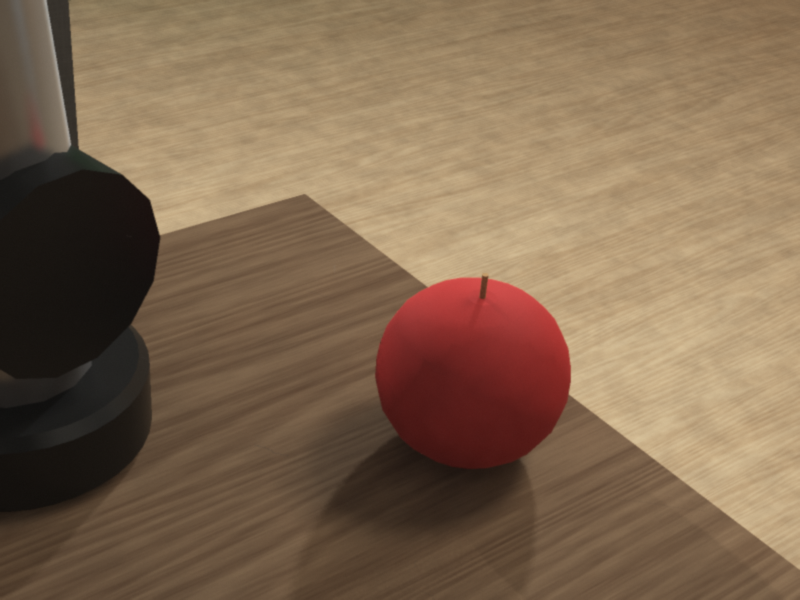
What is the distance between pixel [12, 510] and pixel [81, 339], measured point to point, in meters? approx. 0.070 m
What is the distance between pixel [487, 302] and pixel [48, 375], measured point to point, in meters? approx. 0.162 m
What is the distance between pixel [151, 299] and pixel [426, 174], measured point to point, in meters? approx. 1.907 m
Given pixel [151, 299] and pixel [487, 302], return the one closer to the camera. pixel [487, 302]
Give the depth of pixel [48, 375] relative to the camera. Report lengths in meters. approx. 0.459 m
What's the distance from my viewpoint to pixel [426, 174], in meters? approx. 2.489 m
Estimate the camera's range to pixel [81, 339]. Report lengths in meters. approx. 0.464 m
